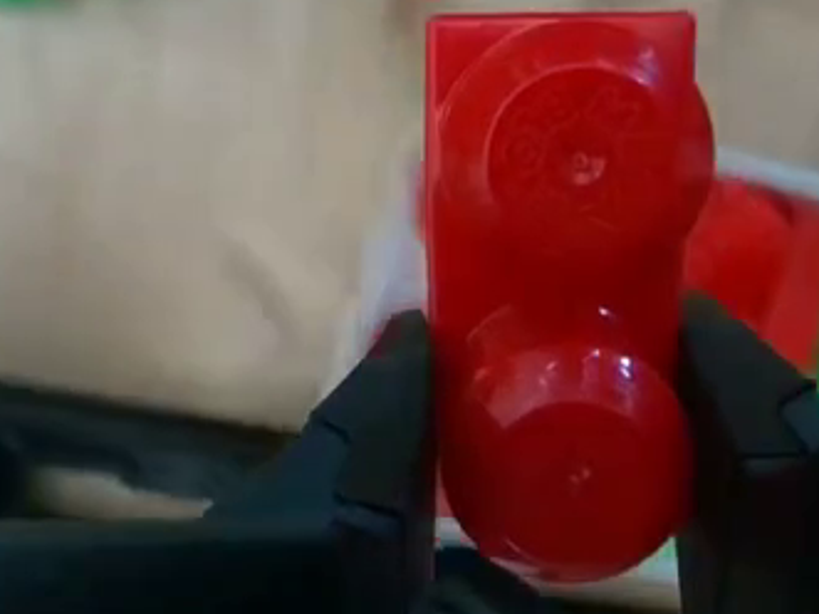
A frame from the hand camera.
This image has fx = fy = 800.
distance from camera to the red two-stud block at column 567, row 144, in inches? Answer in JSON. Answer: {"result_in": 3.0}
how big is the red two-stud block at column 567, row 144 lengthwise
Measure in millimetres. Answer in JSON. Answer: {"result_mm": 55}
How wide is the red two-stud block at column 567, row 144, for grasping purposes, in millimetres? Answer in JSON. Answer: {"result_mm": 27}
